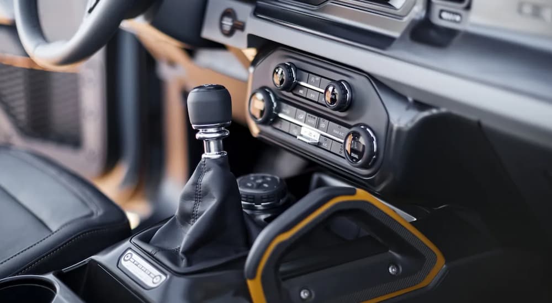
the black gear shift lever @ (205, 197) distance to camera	1099 mm
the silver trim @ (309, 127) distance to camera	1242 mm
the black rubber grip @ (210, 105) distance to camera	1088 mm
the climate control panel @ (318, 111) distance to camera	1216 mm
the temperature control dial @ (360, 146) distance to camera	1143 mm
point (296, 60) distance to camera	1241 mm
